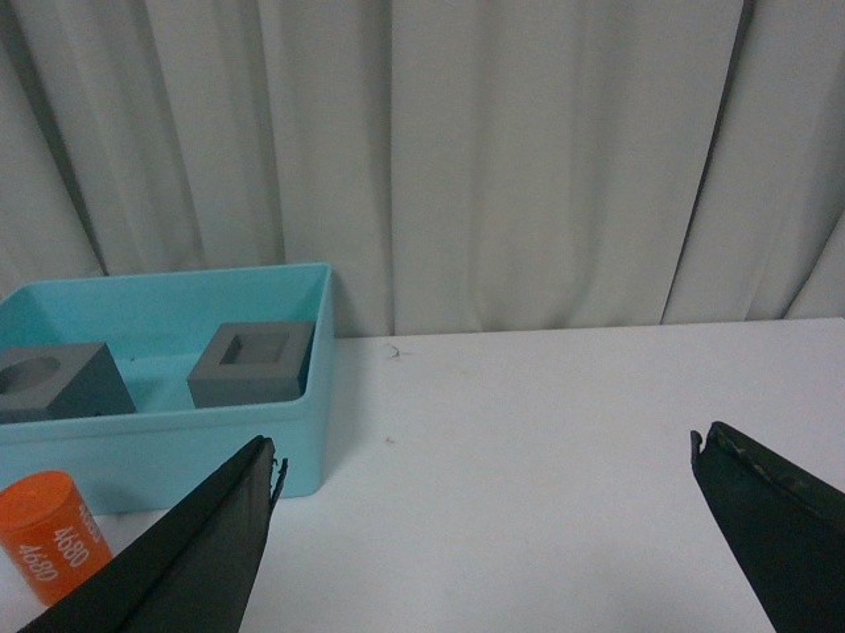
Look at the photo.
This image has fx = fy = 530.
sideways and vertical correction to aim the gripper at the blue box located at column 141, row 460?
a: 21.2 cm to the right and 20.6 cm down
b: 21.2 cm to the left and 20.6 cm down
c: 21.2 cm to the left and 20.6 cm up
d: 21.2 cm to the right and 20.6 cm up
b: 21.2 cm to the left and 20.6 cm down
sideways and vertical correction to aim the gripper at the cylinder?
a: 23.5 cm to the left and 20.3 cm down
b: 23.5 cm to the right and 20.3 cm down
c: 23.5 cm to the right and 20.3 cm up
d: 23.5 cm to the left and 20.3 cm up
a: 23.5 cm to the left and 20.3 cm down
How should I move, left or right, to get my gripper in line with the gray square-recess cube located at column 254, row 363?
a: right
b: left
b: left
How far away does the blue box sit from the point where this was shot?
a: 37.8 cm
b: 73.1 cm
a: 37.8 cm
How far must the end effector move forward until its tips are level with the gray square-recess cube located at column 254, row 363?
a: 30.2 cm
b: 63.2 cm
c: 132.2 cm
a: 30.2 cm
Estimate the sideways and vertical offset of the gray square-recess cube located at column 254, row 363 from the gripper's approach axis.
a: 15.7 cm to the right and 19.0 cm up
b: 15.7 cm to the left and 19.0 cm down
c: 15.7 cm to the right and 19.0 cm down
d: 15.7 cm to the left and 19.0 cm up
b: 15.7 cm to the left and 19.0 cm down
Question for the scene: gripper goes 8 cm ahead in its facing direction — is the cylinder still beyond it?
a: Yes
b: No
a: Yes
